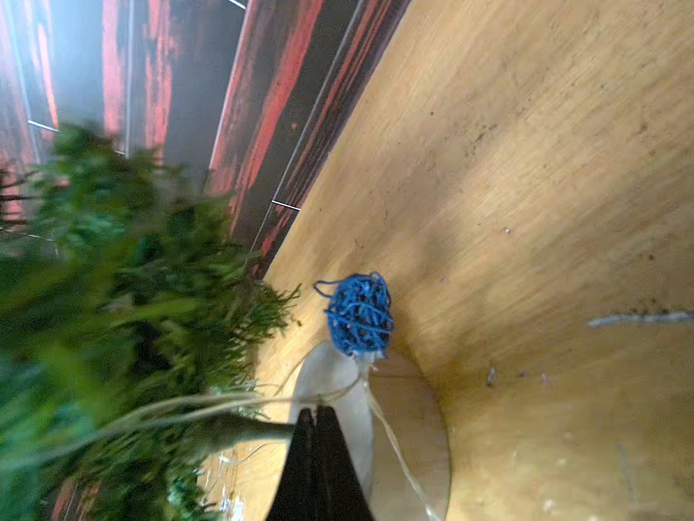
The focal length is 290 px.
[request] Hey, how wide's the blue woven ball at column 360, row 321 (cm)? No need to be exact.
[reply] 4 centimeters
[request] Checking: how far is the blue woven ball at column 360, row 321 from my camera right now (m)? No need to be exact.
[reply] 0.16 meters
